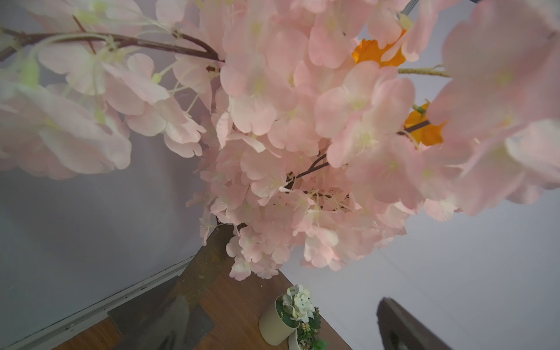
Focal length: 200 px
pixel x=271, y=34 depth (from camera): 3.7 in
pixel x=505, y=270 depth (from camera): 20.9 in
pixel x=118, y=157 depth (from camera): 4.0 in
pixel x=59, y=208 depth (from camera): 8.7 in
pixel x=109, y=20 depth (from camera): 3.4 in
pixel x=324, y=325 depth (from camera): 26.4 in
